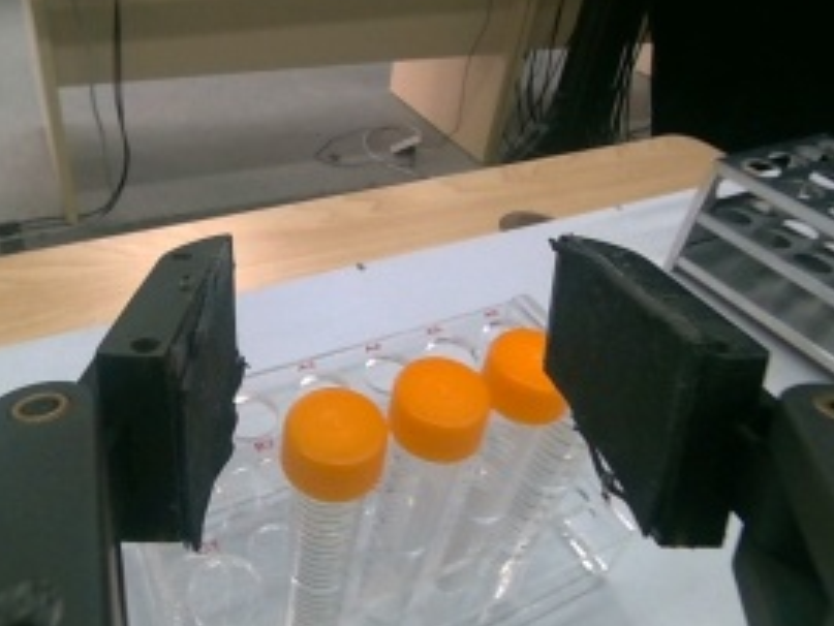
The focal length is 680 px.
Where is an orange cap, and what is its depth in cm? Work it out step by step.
Location: (336, 435)
Edges: (334, 388), (334, 500)
Apparent size = 500 - 388 = 112 px
Actual size ≈ 2.2 cm
Distance from the camera = focal length × actual size / apparent size = 680 × 2.2 / 112 = 13.4 cm
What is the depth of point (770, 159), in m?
0.364
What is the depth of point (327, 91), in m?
2.298
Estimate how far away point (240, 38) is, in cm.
143.9
